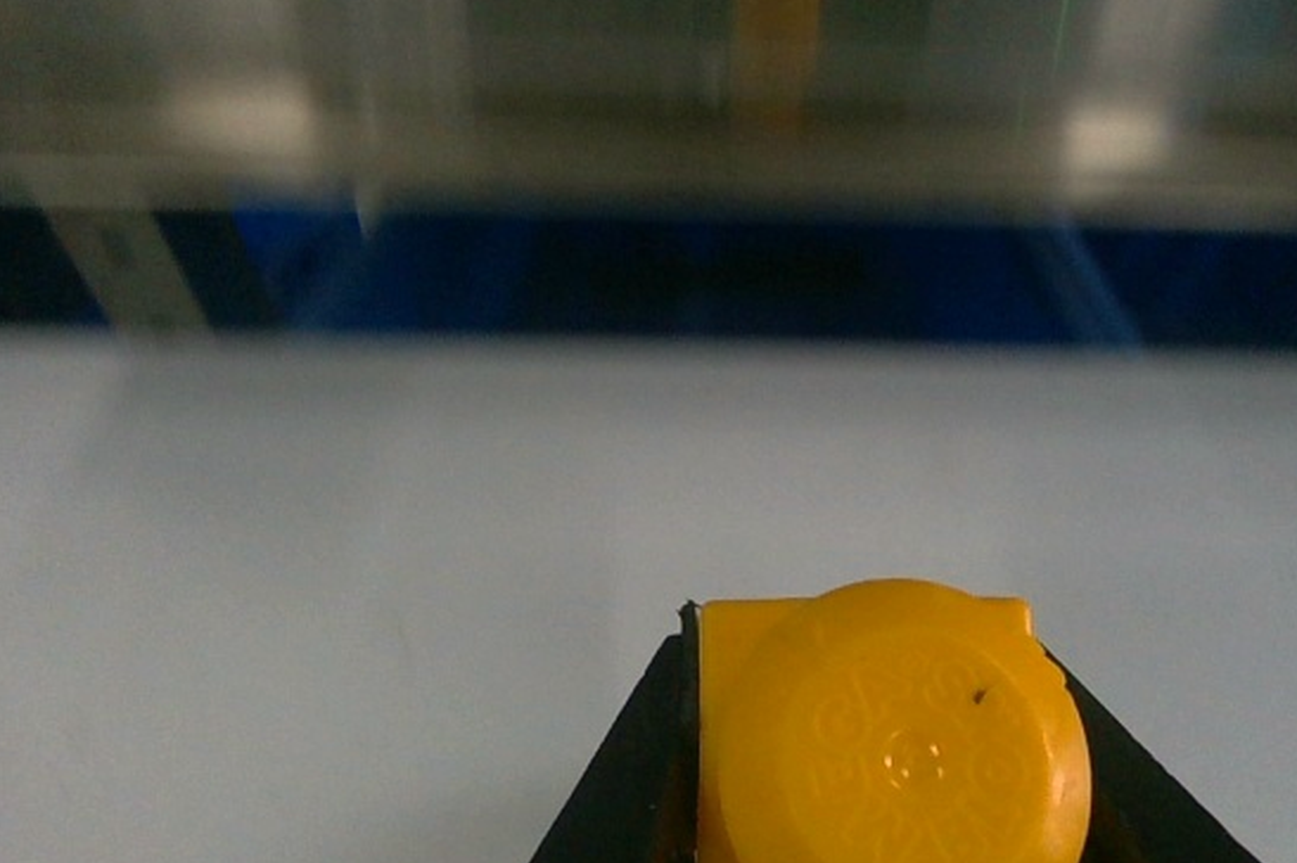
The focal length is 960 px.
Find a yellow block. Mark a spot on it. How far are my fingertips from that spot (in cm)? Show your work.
Where the fingertips would meet: pixel (845, 678), depth ≈ 10.0 cm
Yellow block: pixel (895, 795), depth ≈ 6.6 cm
Forward = object depth - fingertip depth = 6.6 - 10.0 = -3.4 cm
Right of the fingertips ≈ 0.0 cm
Down from the fingertips ≈ 0.1 cm
Straight-line distance = √(forward² + right² + down²) = √((-3.4)² + 0.0² + 0.1²) = 3.4 cm
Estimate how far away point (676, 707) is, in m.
0.080
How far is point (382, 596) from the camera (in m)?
0.265
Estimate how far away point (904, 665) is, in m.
0.071
